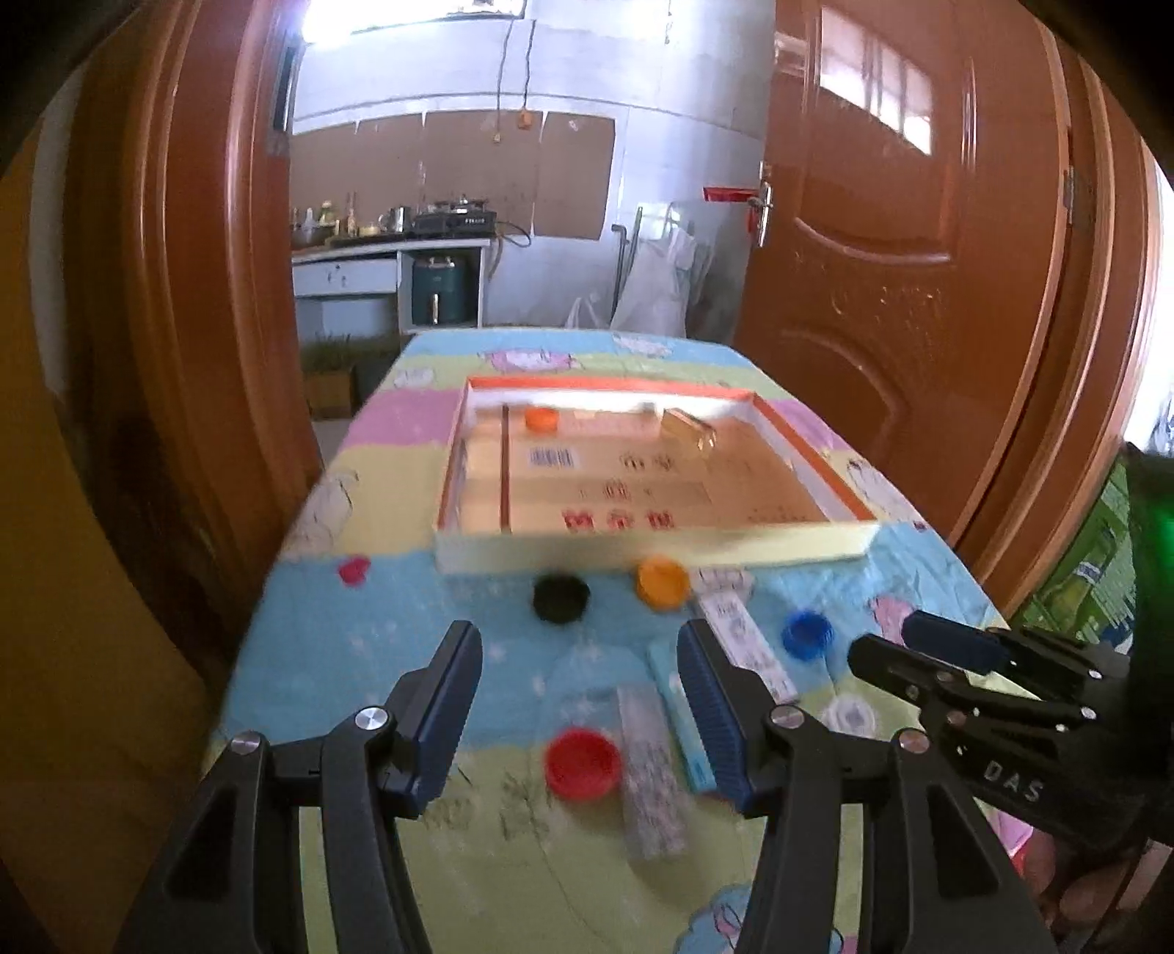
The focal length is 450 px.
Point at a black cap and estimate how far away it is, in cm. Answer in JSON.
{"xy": [560, 599], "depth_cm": 23.1}
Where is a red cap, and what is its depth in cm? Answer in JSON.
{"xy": [584, 764], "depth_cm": 16.2}
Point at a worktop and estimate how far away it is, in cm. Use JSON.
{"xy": [382, 661], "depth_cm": 19.4}
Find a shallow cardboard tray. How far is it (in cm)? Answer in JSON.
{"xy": [661, 551], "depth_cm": 25.6}
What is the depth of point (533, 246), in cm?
183.9
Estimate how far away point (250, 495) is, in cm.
22.0
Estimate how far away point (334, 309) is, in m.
1.680
